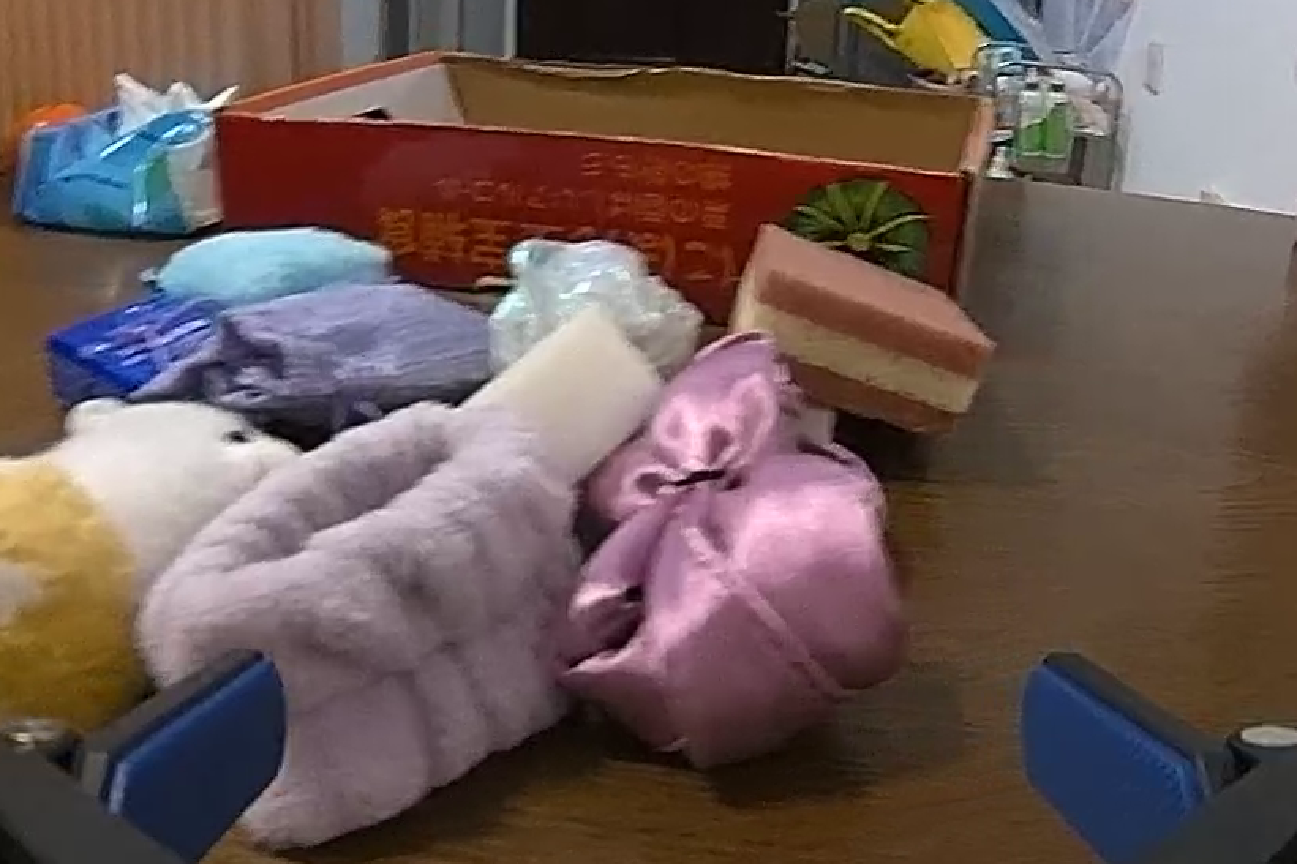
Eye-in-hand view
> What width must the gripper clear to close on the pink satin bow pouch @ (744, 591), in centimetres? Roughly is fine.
about 7 centimetres
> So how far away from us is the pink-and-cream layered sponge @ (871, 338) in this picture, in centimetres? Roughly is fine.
about 32 centimetres
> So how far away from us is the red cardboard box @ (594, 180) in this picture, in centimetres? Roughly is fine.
about 44 centimetres
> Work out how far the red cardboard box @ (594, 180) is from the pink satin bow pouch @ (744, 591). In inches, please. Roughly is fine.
about 10 inches
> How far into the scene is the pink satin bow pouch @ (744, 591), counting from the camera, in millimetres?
about 208 millimetres
